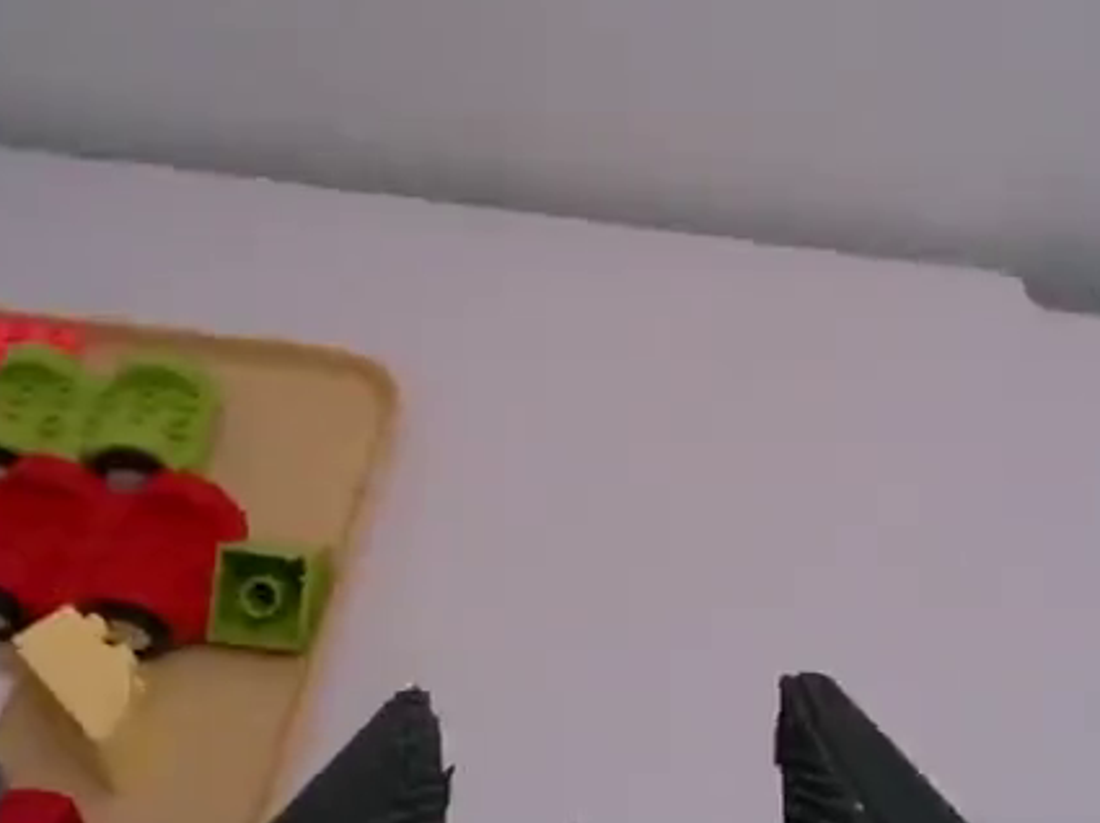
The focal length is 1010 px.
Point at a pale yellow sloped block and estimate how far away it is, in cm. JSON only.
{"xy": [81, 674], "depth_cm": 30.0}
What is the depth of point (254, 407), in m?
0.432
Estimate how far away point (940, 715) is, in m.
0.357
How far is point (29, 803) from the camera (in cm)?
27.2
